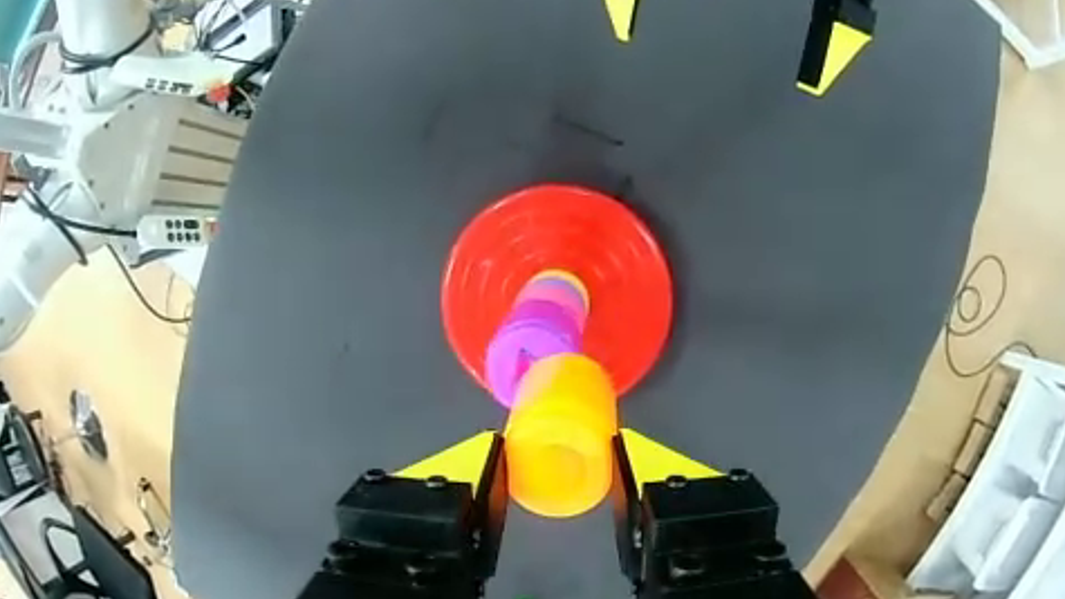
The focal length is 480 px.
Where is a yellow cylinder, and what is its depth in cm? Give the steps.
Position in the image: (563, 425)
Edges: (505, 436), (613, 436)
Size in pixels = 613 - 505 = 108 px
Physical size ≈ 2.6 cm
Depth = focal length × physical size / size in pixels = 480 × 2.6 / 108 = 11.6 cm
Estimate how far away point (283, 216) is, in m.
0.361
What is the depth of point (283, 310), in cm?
36.7
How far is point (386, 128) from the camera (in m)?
0.355
